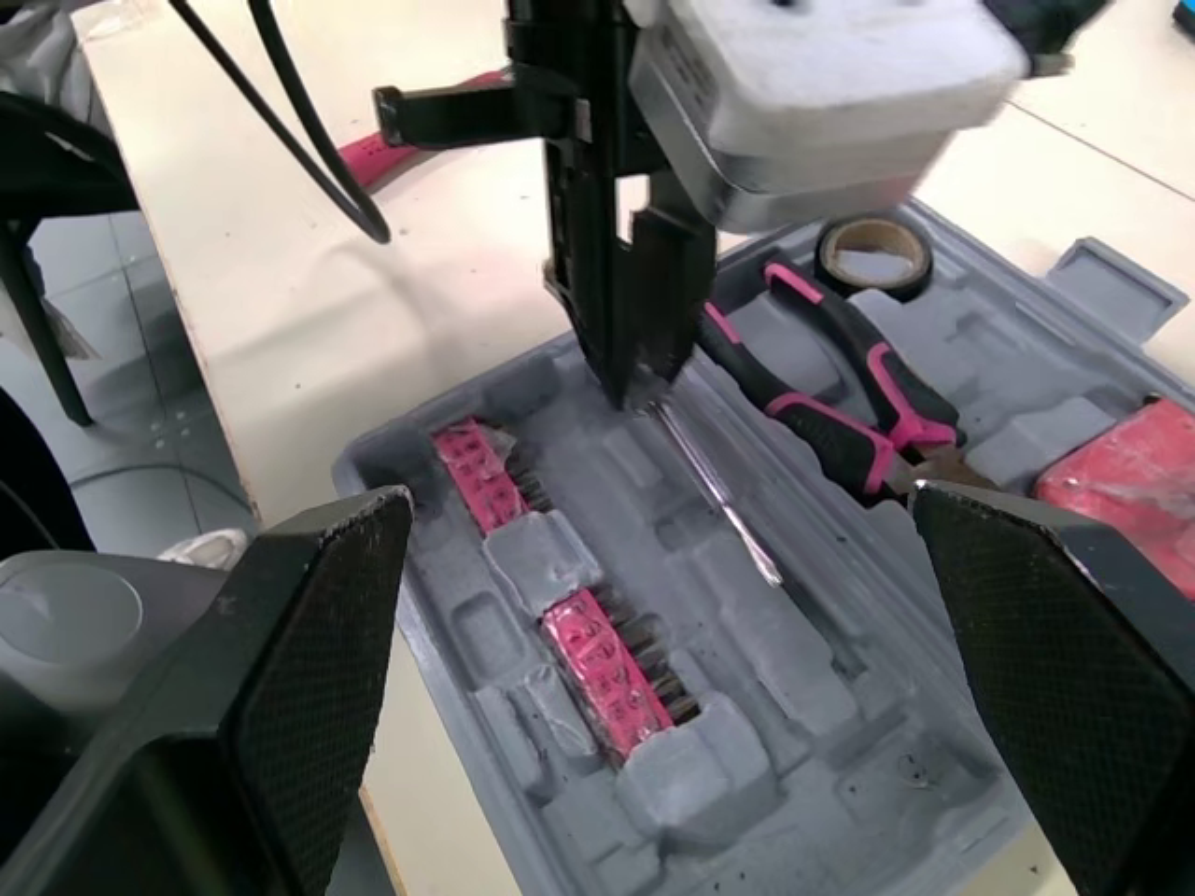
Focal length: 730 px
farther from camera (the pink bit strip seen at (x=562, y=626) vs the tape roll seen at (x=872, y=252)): tape roll
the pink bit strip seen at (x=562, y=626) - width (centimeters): 1.7
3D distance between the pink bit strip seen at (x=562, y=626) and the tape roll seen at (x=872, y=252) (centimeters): 19.6
